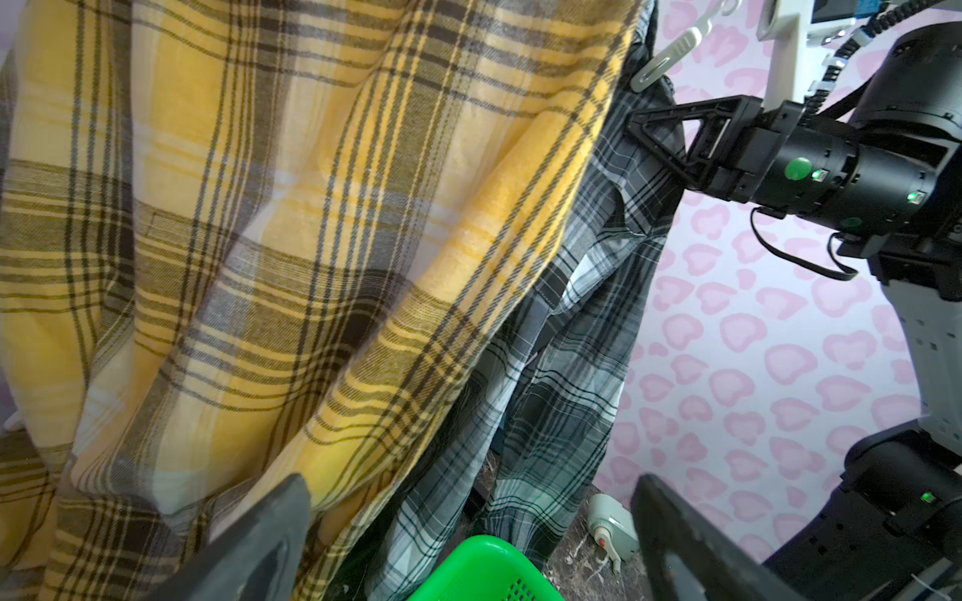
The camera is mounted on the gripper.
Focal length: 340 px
From the camera's view, which way would the white clothespin at pixel (686, 42) have to be slid to move it away from the gripper, right or left? right
Which side, left or right, should the arm veer to deliberately nudge the white clothespin at pixel (686, 42)? right
